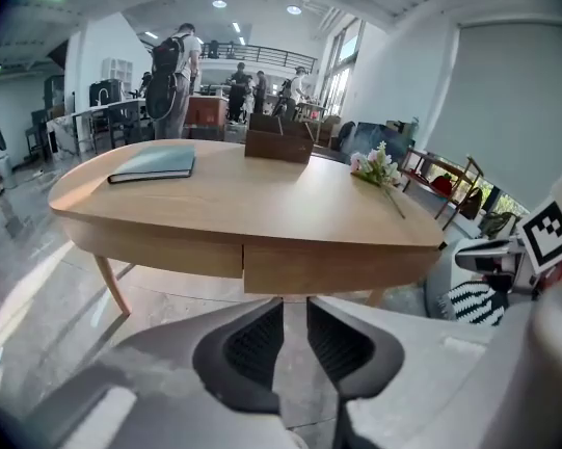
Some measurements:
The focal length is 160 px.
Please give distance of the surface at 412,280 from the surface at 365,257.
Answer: 203 millimeters
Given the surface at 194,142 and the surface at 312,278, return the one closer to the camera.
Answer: the surface at 312,278
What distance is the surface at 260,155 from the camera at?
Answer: 403 millimeters
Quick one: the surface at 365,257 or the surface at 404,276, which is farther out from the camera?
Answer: the surface at 404,276
